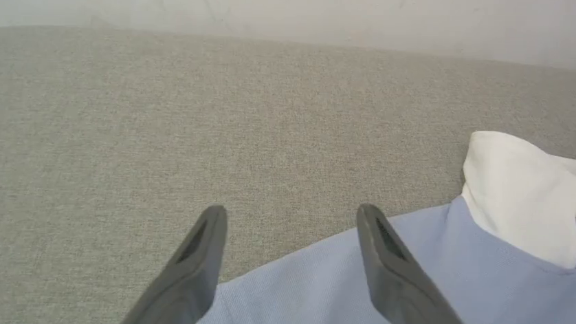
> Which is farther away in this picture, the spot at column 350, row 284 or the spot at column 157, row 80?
spot at column 157, row 80
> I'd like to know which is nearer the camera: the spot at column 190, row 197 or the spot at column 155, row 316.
spot at column 155, row 316
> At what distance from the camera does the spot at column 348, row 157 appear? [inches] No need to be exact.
10
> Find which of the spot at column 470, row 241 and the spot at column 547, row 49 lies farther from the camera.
spot at column 547, row 49
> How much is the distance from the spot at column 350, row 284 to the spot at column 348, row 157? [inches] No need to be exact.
4
